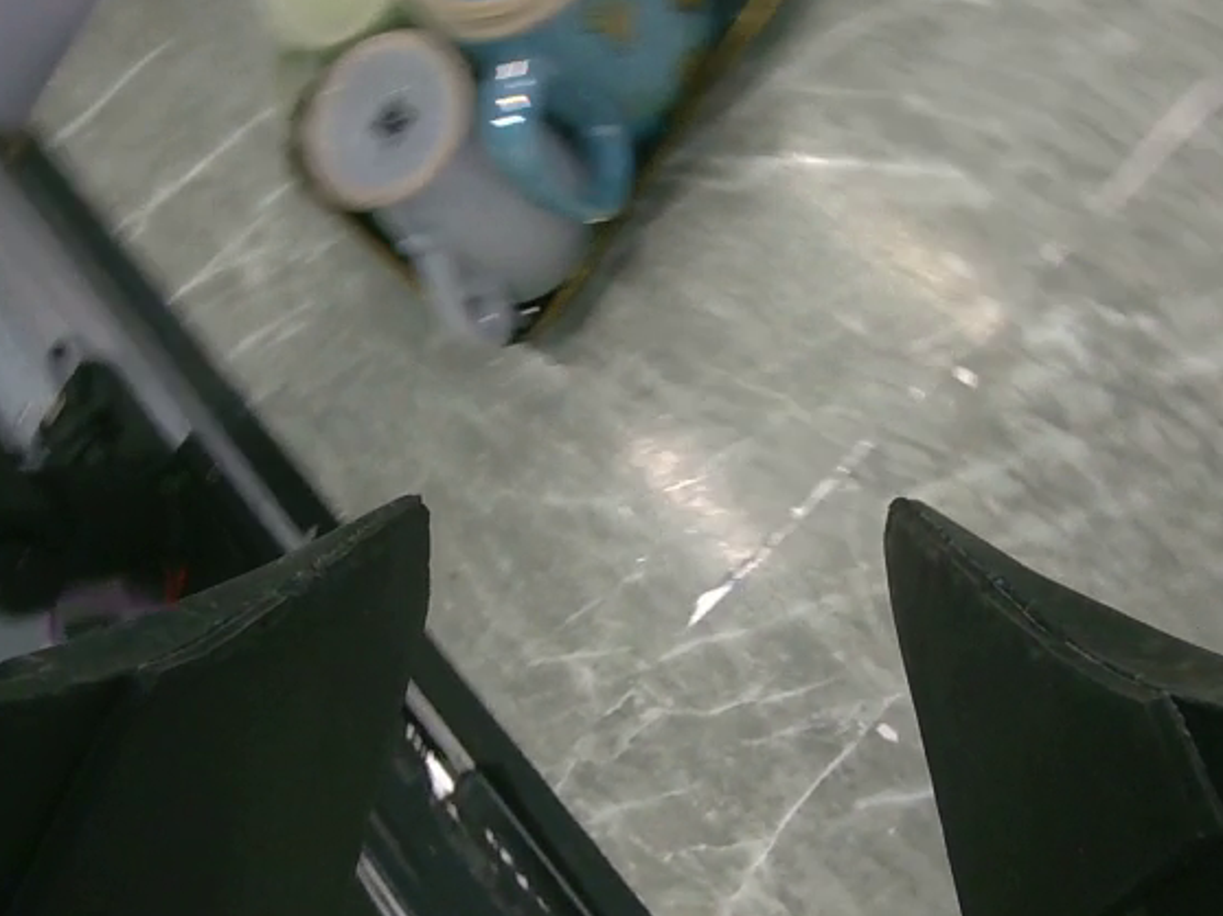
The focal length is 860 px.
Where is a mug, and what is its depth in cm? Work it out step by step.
Position in the image: (391, 145)
Edges: (332, 67), (561, 281)
Size in the image = sqrt((561 - 332)**2 + (281 - 67)**2) = 313 px
True size ~ 11.7 cm
Depth = focal length * true size / size in the image = 860 * 11.7 / 313 = 32.1 cm
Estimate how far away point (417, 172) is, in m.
0.297
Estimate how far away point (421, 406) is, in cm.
41.8
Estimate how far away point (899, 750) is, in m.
0.335
